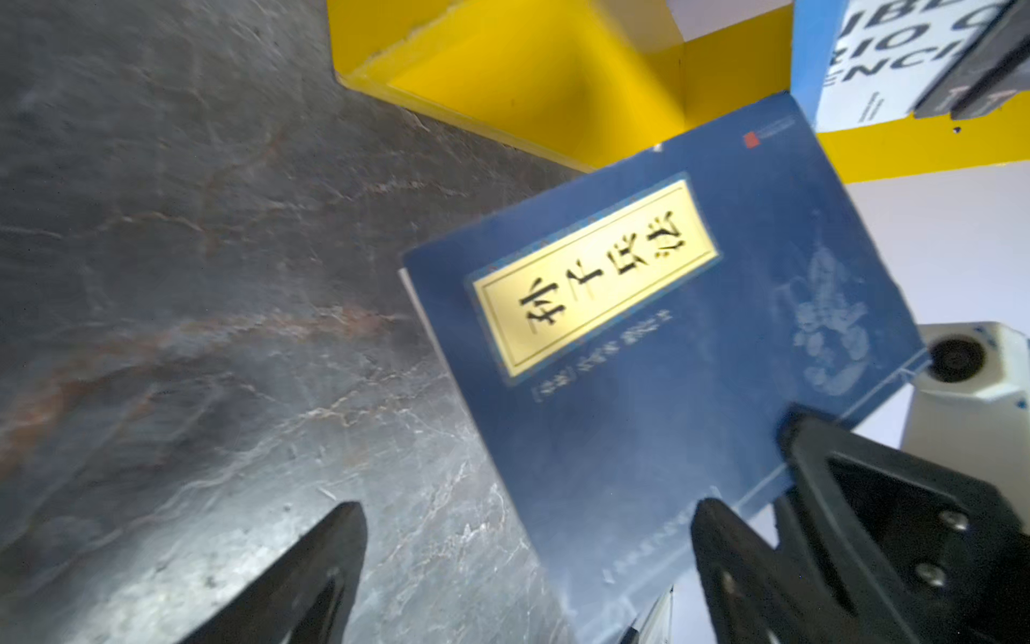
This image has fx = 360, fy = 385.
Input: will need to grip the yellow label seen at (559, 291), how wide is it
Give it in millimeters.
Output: 31mm
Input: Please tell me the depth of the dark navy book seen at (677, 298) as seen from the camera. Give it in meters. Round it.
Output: 0.13m
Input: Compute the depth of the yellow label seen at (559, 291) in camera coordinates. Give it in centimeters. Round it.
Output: 12cm
